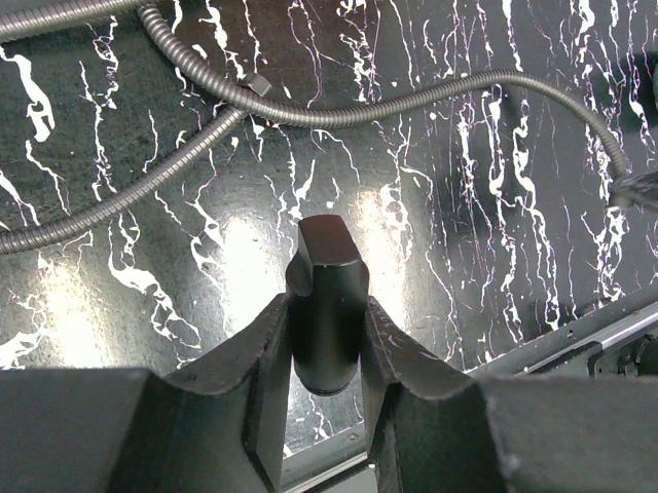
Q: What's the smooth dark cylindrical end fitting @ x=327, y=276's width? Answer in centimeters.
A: About 2 cm.
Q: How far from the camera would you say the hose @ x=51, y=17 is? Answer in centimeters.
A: About 25 cm.
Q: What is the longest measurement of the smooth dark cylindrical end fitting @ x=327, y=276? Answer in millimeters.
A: About 60 mm.
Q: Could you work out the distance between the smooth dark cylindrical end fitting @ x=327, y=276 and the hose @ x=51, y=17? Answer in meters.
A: About 0.27 m.
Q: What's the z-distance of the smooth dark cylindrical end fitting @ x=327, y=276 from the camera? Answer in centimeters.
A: About 11 cm.
